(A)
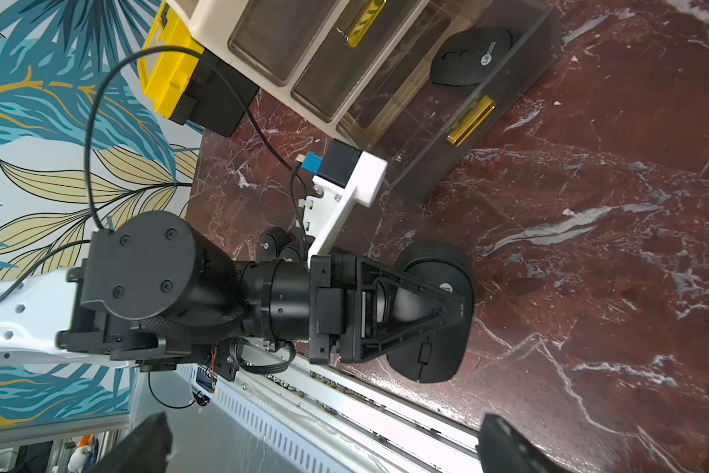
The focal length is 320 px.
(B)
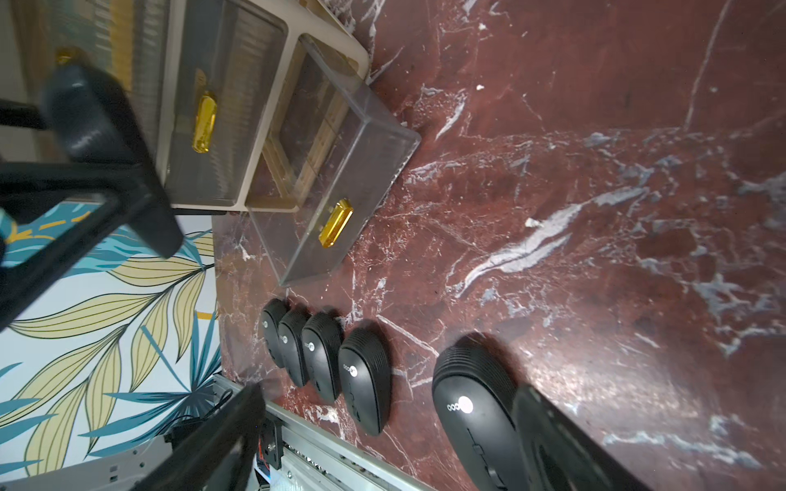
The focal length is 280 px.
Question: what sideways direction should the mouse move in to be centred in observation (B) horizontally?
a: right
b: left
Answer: a

